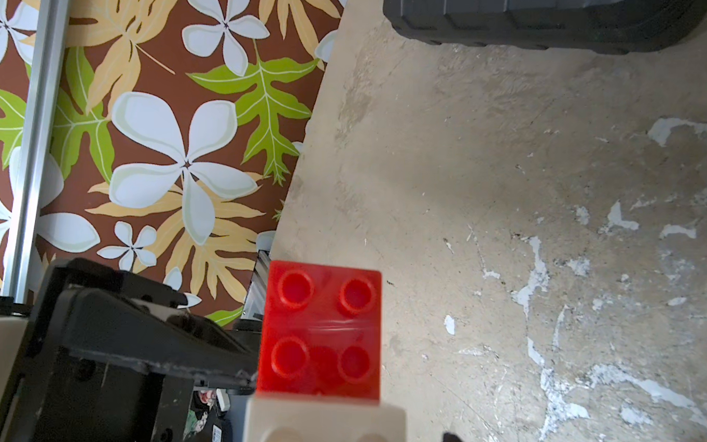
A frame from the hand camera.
What's the depth to the surface at column 663, row 98 (inches)? Round it.
=> 10
Less than 20 inches between the lens and the surface at column 612, row 192?
=> yes
How much distance separates the camera from the surface at column 25, row 250 (inches)? Round it.
=> 20
